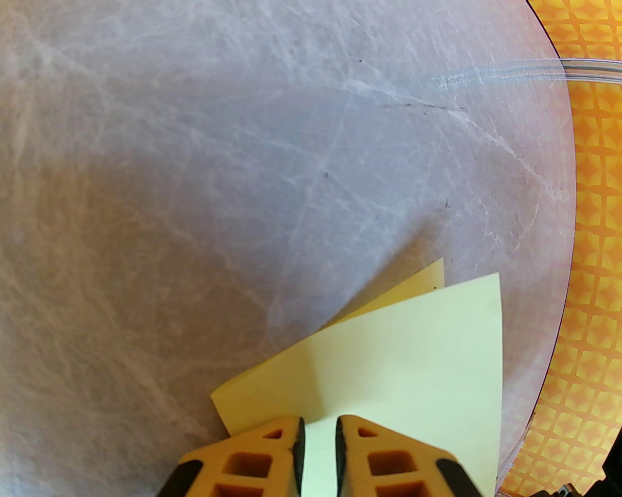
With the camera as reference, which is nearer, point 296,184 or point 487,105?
point 296,184

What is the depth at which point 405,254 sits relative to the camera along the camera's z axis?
0.108 meters

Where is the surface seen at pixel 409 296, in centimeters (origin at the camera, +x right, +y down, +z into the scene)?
(3.6, 1.2, 11.4)

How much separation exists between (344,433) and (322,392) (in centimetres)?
1.9

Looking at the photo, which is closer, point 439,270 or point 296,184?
point 296,184

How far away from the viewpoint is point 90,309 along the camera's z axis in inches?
2.11

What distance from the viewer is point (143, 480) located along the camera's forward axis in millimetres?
63

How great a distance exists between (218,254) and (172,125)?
3.0cm

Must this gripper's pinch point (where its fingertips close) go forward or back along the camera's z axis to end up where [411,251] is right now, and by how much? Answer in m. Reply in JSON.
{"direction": "forward", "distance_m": 0.018}

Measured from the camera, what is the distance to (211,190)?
0.066 meters

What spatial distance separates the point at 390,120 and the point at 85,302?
0.097 meters

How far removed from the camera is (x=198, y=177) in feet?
0.208

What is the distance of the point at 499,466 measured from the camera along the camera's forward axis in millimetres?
408

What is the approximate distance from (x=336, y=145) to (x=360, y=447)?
77 mm

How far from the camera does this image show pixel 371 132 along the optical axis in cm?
9.0

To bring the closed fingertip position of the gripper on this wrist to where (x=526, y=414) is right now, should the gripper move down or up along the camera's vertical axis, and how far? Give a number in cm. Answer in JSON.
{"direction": "down", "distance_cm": 22.5}

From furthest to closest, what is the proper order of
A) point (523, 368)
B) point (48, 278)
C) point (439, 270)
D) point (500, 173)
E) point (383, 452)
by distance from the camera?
point (523, 368) > point (500, 173) > point (439, 270) > point (383, 452) > point (48, 278)

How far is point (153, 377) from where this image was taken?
0.064 metres

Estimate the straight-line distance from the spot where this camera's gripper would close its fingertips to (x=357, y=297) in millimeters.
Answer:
40

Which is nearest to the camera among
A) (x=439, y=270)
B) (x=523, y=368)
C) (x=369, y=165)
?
(x=369, y=165)

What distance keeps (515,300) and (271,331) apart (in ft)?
0.652

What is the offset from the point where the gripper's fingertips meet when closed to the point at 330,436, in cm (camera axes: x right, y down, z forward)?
(1.2, 1.3, 0.7)

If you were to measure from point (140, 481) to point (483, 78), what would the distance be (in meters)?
0.219

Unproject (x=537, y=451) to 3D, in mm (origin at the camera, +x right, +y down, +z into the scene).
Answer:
(529, 440, 498)

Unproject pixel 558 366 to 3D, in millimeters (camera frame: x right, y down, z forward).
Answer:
(507, 214, 484)

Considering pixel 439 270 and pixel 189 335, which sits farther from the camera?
pixel 439 270

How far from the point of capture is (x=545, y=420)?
19.49 inches
